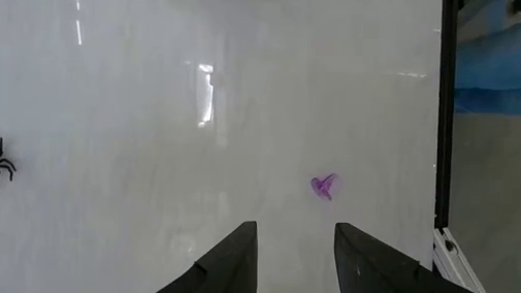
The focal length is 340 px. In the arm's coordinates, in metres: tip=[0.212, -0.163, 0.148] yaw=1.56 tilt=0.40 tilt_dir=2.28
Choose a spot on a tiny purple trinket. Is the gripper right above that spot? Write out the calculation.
Tiny purple trinket: at (323, 186)
Going straight down, the gripper lands at: (219, 187)
Error right in the picture ≈ 0.086 m
Error up in the picture ≈ -0.001 m
Picture right, in the arm's axes = (cos(yaw), sin(yaw)) = (cos(1.56), sin(1.56)) = (0.011, 1.000)
Picture up, in the arm's axes = (-sin(yaw), cos(yaw)) = (-1.000, 0.011)
Move = error right · picture right + error up · picture up = 0.086 · (0.011, 1.000) + (-0.001) · (-1.000, 0.011) = (0.002, 0.086) m
Goal = tip + move = (0.212, -0.163) + (0.002, 0.086) = (0.214, -0.077) m
Distance to move = √(0.002² + 0.086²) = 0.086 m
Lined up (within 0.02 m)? 0.086 ≥ 0.02, so no
